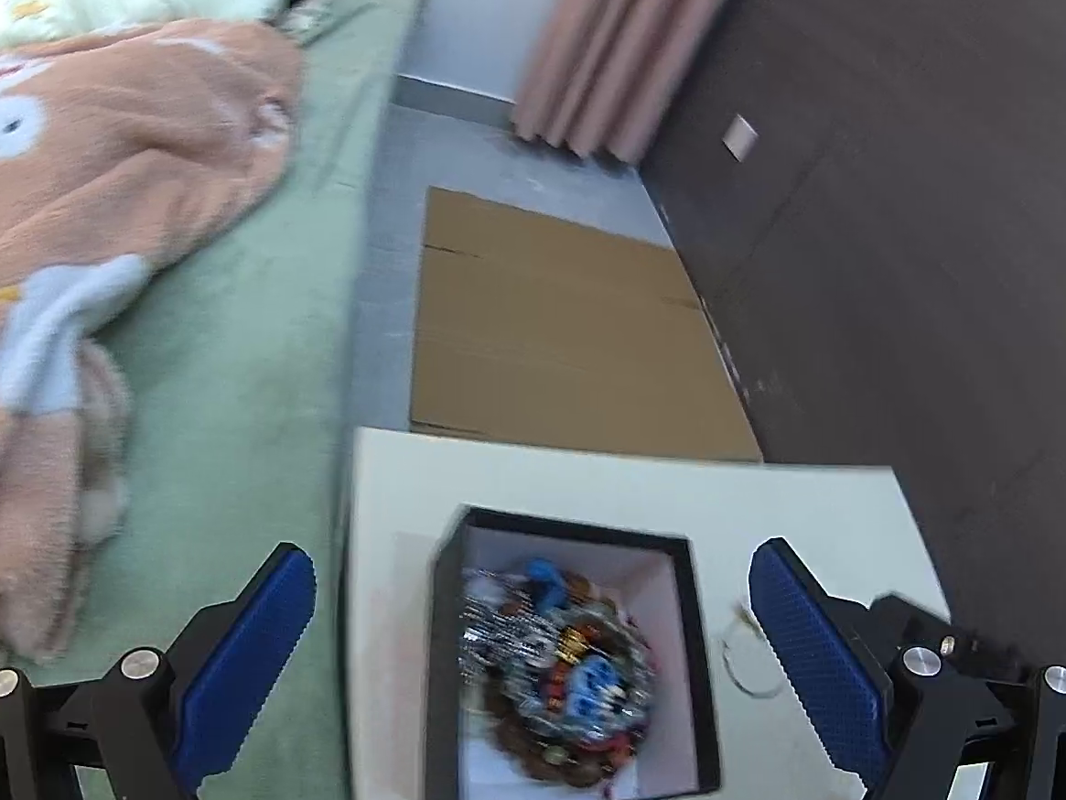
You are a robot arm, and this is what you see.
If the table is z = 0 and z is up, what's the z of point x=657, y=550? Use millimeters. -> 51
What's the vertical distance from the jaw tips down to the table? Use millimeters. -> 133
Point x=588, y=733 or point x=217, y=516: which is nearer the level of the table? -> point x=217, y=516
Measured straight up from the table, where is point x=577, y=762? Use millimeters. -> 26
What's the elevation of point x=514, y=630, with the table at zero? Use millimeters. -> 28
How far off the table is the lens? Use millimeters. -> 248
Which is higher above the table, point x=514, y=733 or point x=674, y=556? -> point x=674, y=556
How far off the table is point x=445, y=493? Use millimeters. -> 0
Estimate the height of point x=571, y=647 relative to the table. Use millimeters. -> 27
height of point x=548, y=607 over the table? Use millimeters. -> 29
